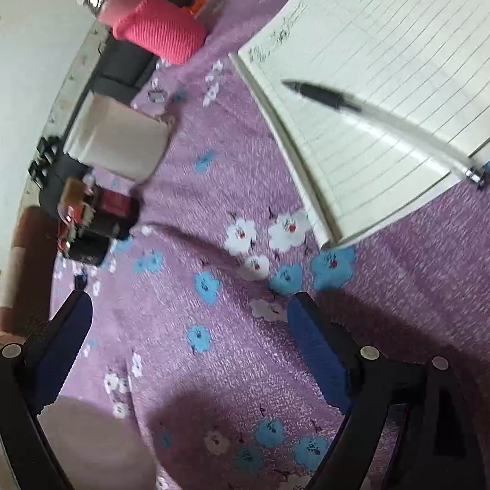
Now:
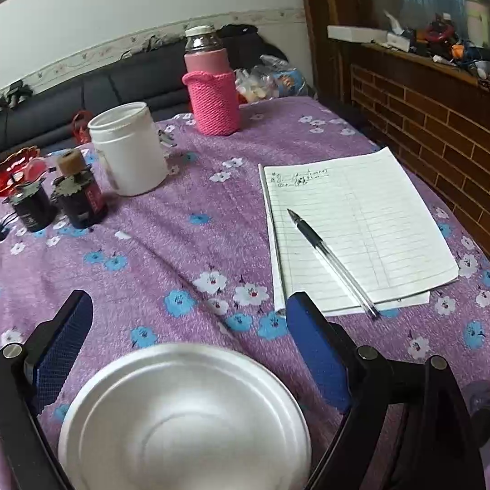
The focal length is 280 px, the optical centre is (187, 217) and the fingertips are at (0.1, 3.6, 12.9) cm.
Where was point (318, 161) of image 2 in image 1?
[288, 0]
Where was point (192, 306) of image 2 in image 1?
[216, 289]
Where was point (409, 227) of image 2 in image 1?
[445, 1]
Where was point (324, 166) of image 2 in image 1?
[297, 0]
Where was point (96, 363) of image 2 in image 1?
[173, 380]
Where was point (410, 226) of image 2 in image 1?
out of view
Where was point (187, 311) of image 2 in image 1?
[215, 298]
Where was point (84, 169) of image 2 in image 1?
[89, 189]
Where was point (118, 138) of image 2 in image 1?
[87, 144]
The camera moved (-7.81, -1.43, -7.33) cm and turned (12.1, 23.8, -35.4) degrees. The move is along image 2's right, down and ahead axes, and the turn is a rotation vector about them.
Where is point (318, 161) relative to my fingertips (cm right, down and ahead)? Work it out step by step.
Same point in image 1: (288, 0)
Lens distortion: too large to triangulate
Estimated depth ≈ 31.0 cm
Right of the camera ≈ 16.0 cm
Down from the camera ≈ -6.9 cm
Offset = (right, down, depth) - fingertips = (16.0, -6.9, 31.0) - (0.1, 3.6, 12.9) = (15.9, -10.5, 18.1) cm
Would the fingertips close on that exact spot? no
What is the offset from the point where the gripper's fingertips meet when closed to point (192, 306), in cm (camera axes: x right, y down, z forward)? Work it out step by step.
Same point in image 1: (216, 289)
Lens distortion: small
Without the rotation = (216, 289) rotated by (-12.1, -23.8, 35.4) degrees = (24, 328)
Disparity in x = 24 - 192 = -168 px
Pixels from centre = 24 - 187 = -163 px
Depth = (focal length · move right - pixels from centre · move ahead) / disparity = (280 · (-7.81) - (-163) · (-7.33)) / (-168) = (-2186.8 - 1194.79) / (-168) = -3381.59 / (-168) = 20.1 cm
Right of the camera ≈ 0.3 cm
Down from the camera ≈ 6.6 cm
Offset = (right, down, depth) - fingertips = (0.3, 6.6, 20.1) - (0.1, 3.6, 12.9) = (0.2, 3.0, 7.2) cm
Would the fingertips close on that exact spot? no
